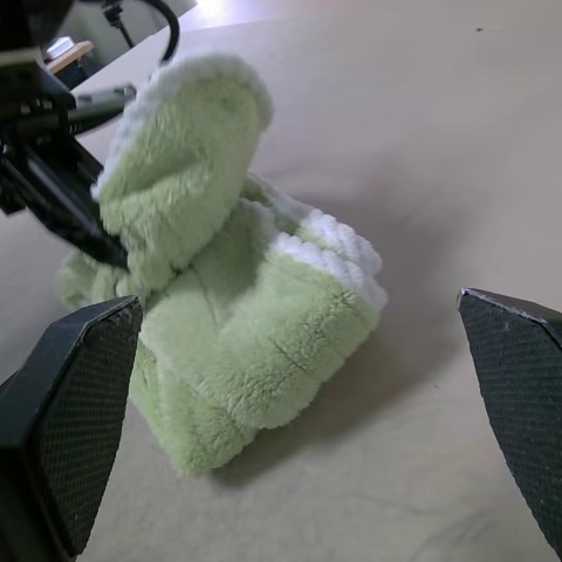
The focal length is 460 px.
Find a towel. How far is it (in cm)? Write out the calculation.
Position in the image: (260, 293)
Endpoints: (119, 126), (305, 405)
Span in pixels = sqrt((305 - 119)**2 + (405 - 126)**2) = 335 px
True span ~ 11.6 cm
Depth = focal length * true span / span in pixels = 460 * 11.6 / 335 = 15.9 cm
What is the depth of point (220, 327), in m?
0.161
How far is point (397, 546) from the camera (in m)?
0.131
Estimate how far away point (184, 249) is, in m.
0.172
